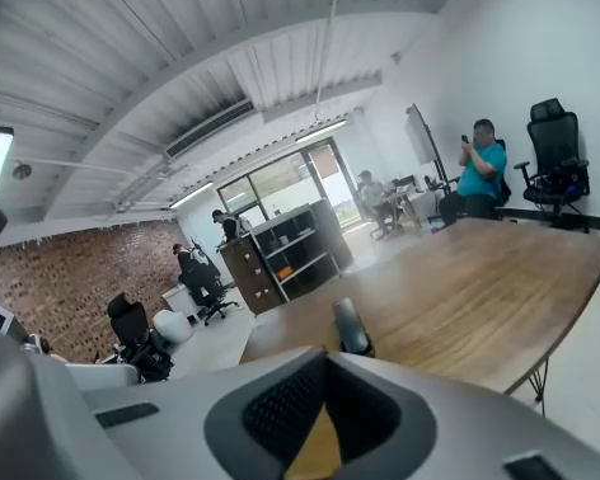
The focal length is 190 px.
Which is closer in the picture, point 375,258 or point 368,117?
point 375,258

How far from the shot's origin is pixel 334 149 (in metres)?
4.47

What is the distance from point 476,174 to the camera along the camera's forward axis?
1.30 meters

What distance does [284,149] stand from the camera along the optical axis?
14.465 ft

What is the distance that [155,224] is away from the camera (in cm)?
378.8

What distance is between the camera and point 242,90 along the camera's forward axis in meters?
2.09

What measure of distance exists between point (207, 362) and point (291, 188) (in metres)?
4.00

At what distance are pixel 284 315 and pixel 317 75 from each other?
10.218 feet

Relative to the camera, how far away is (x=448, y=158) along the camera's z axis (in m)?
2.09

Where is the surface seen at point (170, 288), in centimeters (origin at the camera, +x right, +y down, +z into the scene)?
(-266.4, 96.1, 350.4)

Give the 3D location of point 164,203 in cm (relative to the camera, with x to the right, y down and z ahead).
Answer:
(-307.2, -84.2, 390.1)

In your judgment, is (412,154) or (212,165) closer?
(412,154)

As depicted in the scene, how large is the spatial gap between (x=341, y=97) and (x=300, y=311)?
350.0 cm

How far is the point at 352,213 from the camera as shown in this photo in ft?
15.13

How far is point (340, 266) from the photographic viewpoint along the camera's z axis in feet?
6.95

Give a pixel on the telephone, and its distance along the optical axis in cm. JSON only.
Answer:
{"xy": [351, 326], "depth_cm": 32.4}

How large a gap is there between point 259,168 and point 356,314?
489.2cm

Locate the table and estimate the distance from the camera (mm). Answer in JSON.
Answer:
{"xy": [484, 286], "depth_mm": 278}

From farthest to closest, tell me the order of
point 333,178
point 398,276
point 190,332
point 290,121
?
point 333,178, point 290,121, point 190,332, point 398,276
